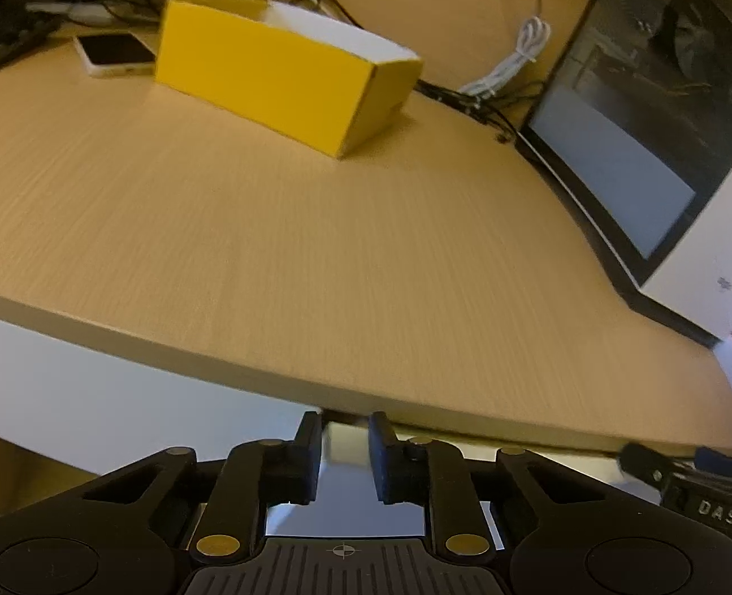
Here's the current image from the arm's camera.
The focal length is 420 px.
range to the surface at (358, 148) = 33.2 centimeters.
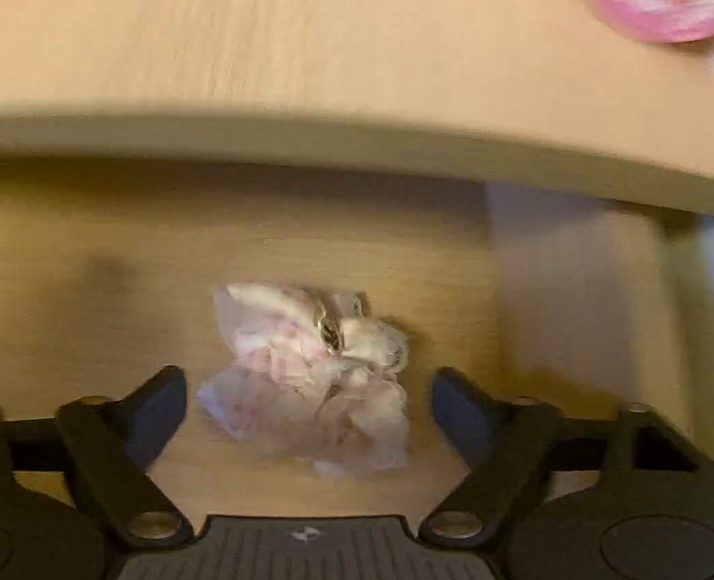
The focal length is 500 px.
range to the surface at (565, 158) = 11.2 centimeters.
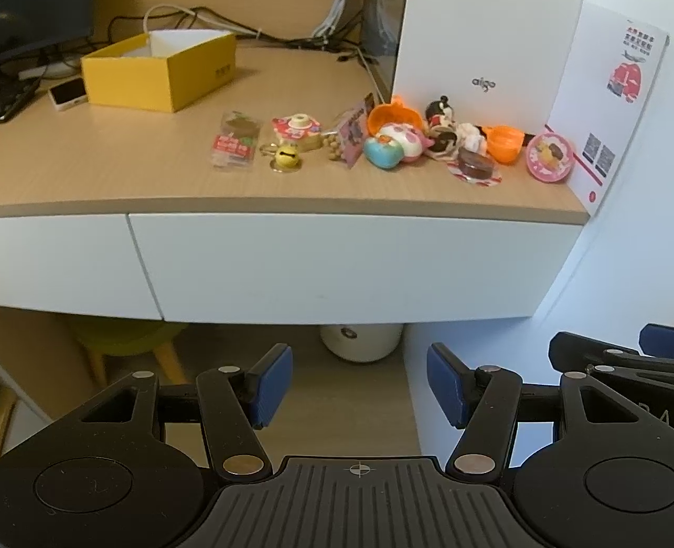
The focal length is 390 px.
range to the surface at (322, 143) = 41.1 centimeters.
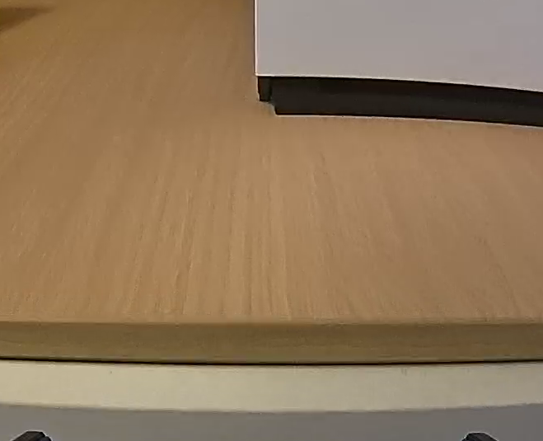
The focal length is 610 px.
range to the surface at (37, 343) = 19.3 centimeters.
